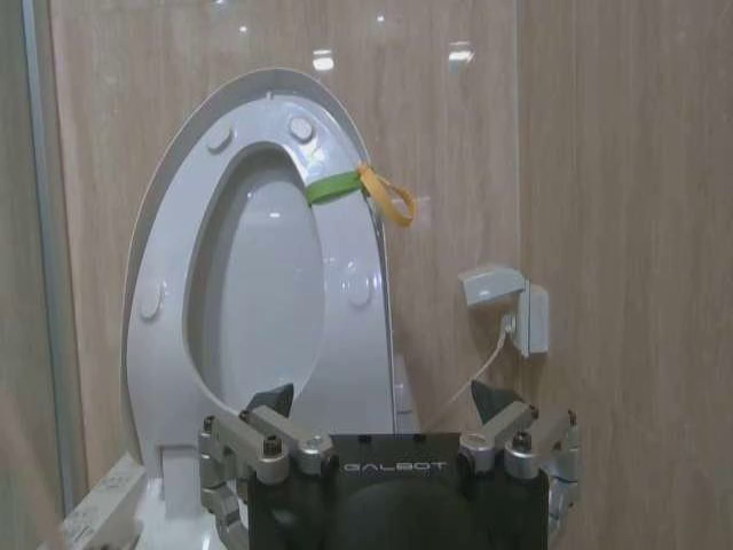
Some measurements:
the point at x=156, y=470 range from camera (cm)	53.8
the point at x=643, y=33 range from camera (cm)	41.7
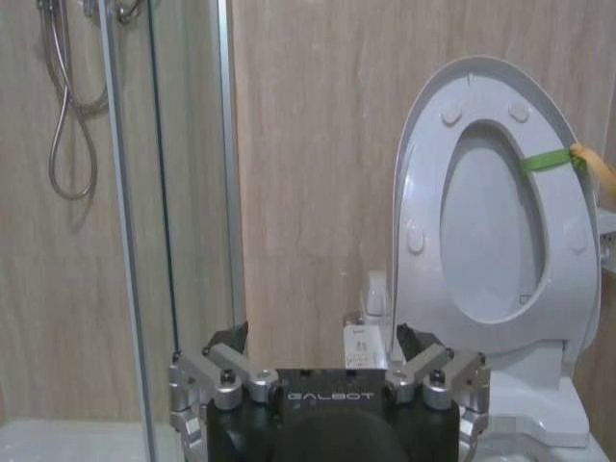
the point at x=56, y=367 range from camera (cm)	108.4
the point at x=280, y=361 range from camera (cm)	100.1
